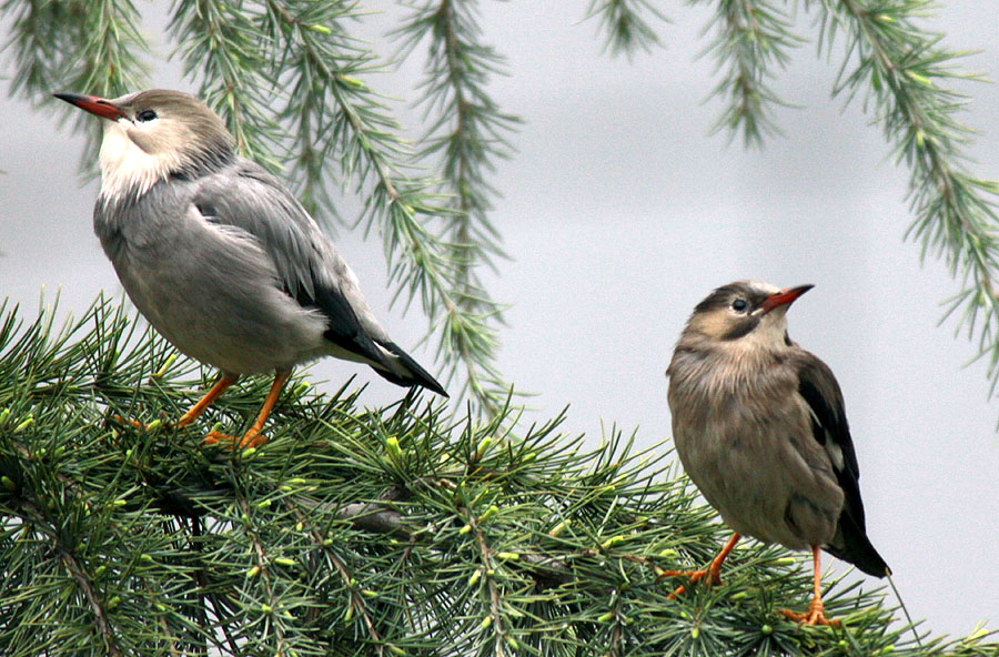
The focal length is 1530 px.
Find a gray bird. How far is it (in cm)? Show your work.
Position in the image: (225, 252)
Opposite edges: (82, 95), (445, 395)
Size in the image = sqrt((445 - 82)^2 + (395 - 95)^2) = 471 px
Physical size: about 22.6 cm
Distance = focal length * physical size / size in the image = 1530 * 22.6 / 471 = 73.4 cm
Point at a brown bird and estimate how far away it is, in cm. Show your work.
Position in the image: (766, 434)
Opposite edges: (709, 294), (829, 620)
Size in the image = sqrt((829 - 709)^2 + (620 - 294)^2) = 347 px
Physical size: about 15.3 cm
Distance = focal length * physical size / size in the image = 1530 * 15.3 / 347 = 67.5 cm
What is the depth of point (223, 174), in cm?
74.8
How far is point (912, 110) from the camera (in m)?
0.71
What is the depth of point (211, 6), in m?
0.69
